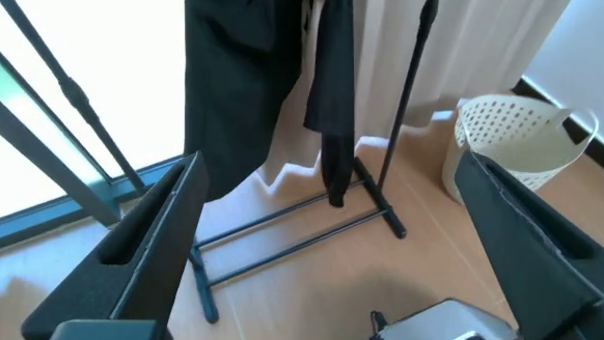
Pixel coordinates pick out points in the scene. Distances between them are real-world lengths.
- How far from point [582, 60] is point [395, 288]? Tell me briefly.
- Roughly 123 centimeters in a straight line.
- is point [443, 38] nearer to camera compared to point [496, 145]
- yes
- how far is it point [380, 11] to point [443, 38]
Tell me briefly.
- Around 30 centimeters.
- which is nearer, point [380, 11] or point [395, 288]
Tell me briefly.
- Point [380, 11], it seems.
